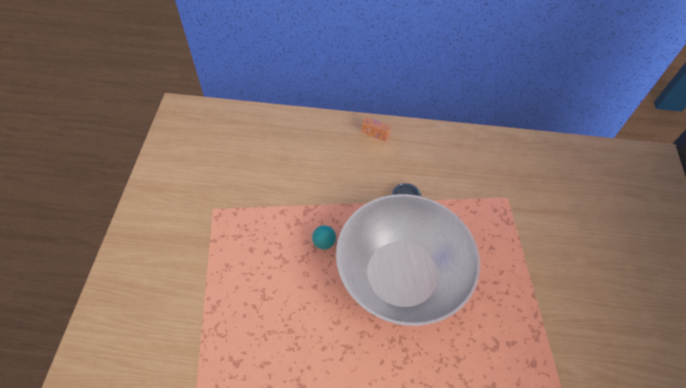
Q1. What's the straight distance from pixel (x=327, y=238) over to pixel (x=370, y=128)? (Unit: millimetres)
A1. 251

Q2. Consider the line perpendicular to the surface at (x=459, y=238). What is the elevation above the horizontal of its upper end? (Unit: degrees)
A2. 29

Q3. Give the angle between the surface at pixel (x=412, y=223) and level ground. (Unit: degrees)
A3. 50

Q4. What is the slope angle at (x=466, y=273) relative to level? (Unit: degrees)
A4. 58

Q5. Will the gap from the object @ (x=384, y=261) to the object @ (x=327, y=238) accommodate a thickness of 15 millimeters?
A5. Yes.

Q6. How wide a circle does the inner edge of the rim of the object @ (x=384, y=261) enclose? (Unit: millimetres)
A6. 204

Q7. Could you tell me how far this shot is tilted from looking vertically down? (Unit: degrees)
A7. 33

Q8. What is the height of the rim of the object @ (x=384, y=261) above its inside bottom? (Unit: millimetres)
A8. 66

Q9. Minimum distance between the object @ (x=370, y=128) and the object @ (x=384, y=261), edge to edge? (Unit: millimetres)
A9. 165

